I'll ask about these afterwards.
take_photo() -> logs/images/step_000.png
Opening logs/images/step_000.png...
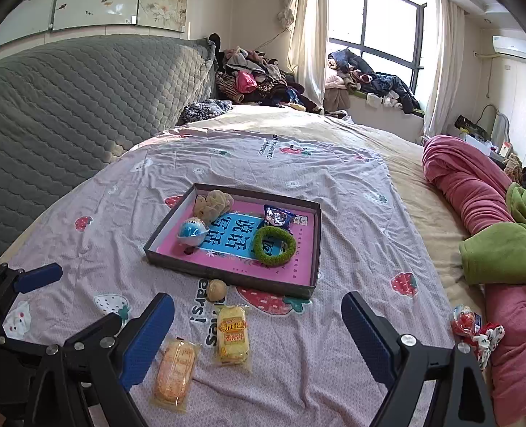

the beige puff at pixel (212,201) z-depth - 45 cm
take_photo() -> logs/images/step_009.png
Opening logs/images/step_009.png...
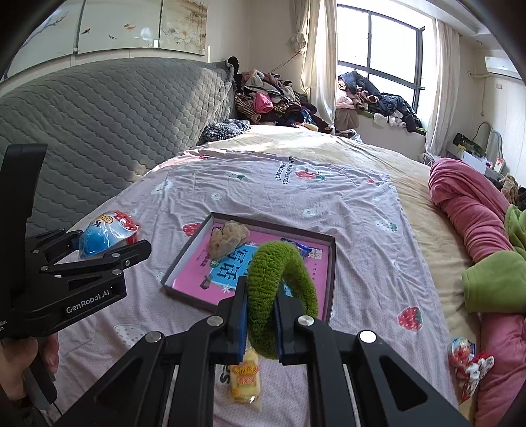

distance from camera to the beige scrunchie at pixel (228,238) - 41 cm
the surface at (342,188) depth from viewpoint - 66 cm
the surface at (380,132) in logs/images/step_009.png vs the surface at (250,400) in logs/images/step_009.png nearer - the surface at (250,400) in logs/images/step_009.png
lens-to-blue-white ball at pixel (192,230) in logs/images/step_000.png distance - 37 cm
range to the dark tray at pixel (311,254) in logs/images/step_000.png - 40 cm
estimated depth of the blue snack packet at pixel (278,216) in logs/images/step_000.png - 45 cm
